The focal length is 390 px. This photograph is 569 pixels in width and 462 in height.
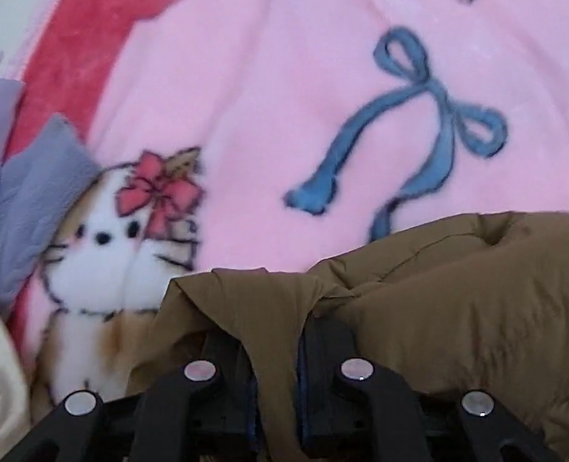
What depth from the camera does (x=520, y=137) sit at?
0.842 ft

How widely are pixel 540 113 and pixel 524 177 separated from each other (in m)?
0.070

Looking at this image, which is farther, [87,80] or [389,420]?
[87,80]

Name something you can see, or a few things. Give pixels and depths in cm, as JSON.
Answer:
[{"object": "pink cartoon blanket", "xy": [351, 67], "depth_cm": 28.6}]

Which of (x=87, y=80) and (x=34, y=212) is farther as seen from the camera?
(x=87, y=80)

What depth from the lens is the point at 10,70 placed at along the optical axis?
12.66 inches

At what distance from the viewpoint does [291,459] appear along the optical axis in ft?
0.278

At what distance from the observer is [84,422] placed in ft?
0.208

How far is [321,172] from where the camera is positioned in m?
0.259

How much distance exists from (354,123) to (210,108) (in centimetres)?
11.0

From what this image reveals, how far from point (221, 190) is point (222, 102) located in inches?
2.96

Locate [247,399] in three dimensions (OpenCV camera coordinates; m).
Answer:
(-0.008, 0.037, 0.080)

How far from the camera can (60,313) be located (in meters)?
0.244

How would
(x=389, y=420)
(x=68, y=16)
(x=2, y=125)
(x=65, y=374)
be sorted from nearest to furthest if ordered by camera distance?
1. (x=389, y=420)
2. (x=65, y=374)
3. (x=2, y=125)
4. (x=68, y=16)

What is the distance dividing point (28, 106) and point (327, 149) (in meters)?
0.300

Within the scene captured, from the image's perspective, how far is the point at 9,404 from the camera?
0.531 ft

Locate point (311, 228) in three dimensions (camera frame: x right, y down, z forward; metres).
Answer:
(0.017, -0.002, 0.248)

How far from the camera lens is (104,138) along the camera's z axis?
11.30 inches
